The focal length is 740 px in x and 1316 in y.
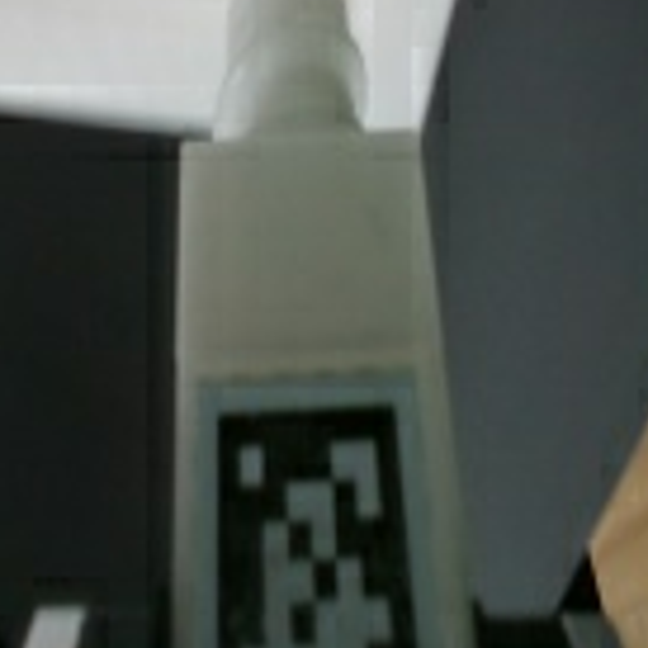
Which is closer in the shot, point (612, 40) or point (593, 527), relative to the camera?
point (612, 40)

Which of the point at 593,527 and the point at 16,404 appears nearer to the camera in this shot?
the point at 16,404

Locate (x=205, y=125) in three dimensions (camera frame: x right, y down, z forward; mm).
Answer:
(-32, -30, 198)

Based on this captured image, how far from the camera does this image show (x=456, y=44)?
237 mm

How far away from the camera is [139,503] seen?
0.320 m

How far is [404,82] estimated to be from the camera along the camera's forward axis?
20.5cm

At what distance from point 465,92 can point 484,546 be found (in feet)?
0.533

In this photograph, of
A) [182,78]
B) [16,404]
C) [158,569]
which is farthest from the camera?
[158,569]

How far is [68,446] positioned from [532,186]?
0.613 ft

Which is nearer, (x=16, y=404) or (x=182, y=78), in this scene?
(x=182, y=78)

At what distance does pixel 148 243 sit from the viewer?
256 millimetres

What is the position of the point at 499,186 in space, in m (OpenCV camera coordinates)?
(0.061, -0.027, 0.266)

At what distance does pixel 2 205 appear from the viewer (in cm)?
24.0

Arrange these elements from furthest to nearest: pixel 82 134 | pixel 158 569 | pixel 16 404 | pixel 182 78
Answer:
pixel 158 569
pixel 16 404
pixel 82 134
pixel 182 78

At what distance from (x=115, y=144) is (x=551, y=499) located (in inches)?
8.82

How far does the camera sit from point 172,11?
0.604 feet

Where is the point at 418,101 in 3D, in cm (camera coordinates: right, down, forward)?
(2.6, -3.5, 20.8)

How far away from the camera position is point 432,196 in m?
0.264

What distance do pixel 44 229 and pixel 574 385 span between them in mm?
215

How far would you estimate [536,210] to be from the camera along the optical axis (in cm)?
27.4

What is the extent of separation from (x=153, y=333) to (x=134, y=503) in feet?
0.209

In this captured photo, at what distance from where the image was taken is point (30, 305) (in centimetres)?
26.1

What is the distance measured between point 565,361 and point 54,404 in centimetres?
20.5
